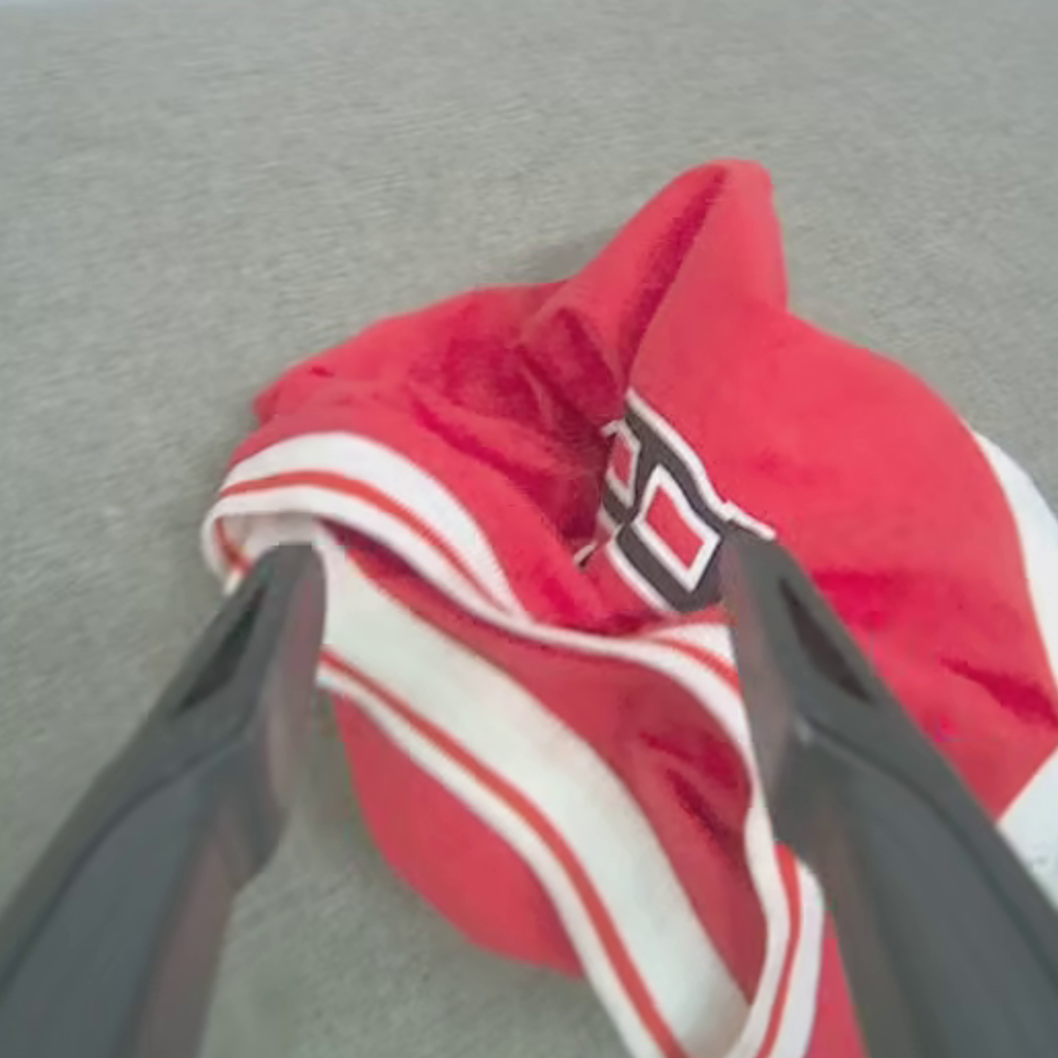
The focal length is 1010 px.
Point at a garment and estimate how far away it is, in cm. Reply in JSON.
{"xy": [573, 843], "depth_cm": 16.3}
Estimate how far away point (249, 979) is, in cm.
19.0
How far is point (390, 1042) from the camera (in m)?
0.19
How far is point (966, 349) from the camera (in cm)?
33.7
